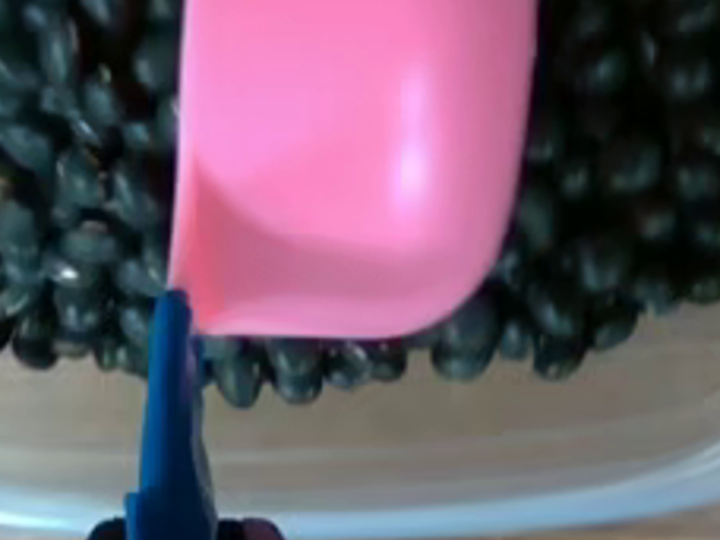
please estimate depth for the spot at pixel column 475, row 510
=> The spot at pixel column 475, row 510 sits about 233 mm away.
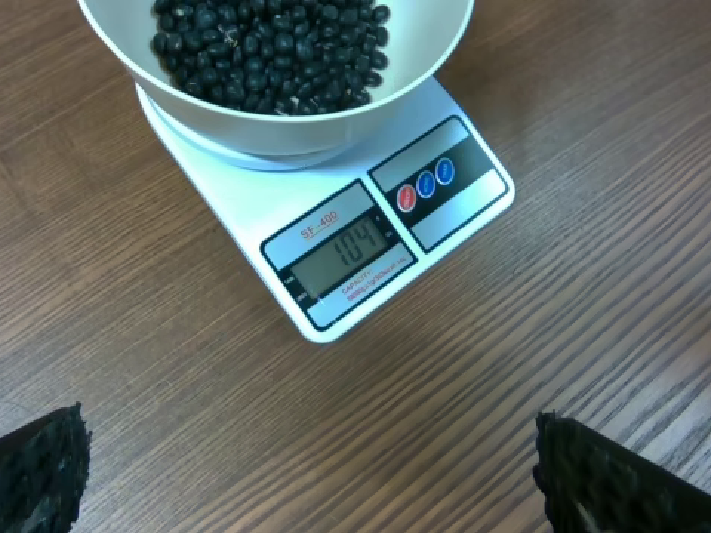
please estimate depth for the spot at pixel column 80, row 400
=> The spot at pixel column 80, row 400 sits about 232 mm away.
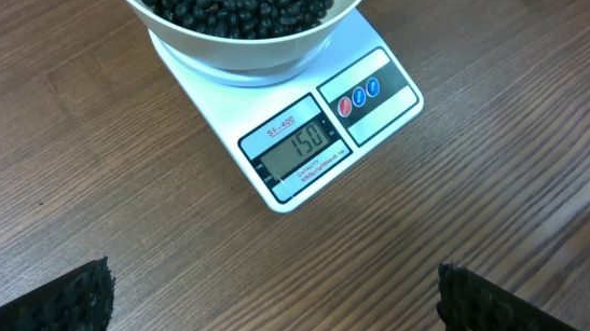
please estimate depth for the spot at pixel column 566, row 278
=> The spot at pixel column 566, row 278 sits about 284 mm away.
